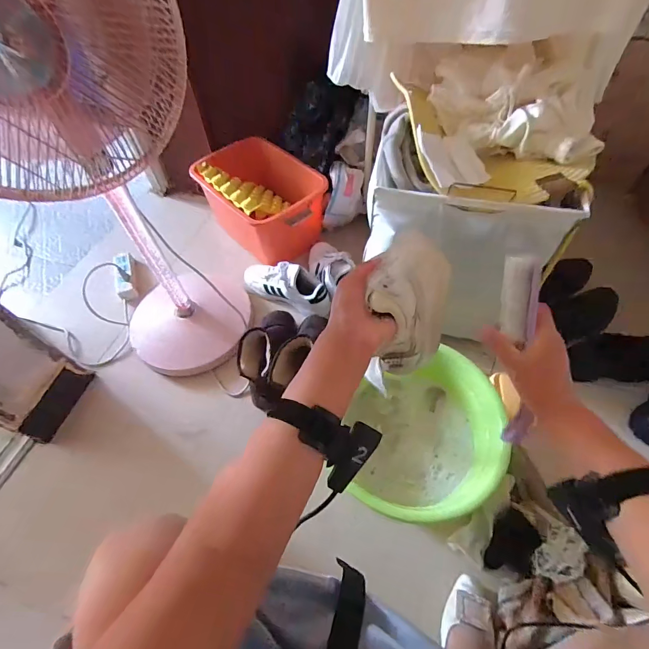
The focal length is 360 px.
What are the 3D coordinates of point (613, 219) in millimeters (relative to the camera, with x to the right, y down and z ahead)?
(1068, -388, 1342)

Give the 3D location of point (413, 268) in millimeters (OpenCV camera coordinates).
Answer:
(95, -60, 391)

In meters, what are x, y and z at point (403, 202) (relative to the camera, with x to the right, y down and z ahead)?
(0.145, -0.224, 0.669)

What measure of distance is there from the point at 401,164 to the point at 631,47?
45.50 inches

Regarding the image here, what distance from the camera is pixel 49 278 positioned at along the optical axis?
1.148 metres

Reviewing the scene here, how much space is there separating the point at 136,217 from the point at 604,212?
5.205 ft

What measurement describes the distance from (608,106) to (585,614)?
152.4 centimetres

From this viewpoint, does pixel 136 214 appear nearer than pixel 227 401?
Yes

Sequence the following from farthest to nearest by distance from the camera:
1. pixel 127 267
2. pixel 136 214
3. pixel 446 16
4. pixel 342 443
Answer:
pixel 127 267 → pixel 136 214 → pixel 446 16 → pixel 342 443

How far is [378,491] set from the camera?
28.08 inches

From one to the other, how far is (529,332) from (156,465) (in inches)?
34.71

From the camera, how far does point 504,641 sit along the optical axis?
598 mm

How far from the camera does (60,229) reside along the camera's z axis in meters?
1.257

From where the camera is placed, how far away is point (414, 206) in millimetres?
666

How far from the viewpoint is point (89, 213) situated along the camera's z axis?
1.243 meters

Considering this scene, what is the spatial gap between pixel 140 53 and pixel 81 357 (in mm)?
811

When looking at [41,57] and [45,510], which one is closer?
[41,57]

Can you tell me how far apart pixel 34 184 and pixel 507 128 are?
75.6 centimetres

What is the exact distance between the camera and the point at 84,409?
90.5 centimetres

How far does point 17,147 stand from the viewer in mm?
444

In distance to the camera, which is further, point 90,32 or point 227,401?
point 227,401

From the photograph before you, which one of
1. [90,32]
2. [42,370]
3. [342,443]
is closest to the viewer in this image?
[342,443]

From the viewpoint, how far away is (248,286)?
1.071 meters
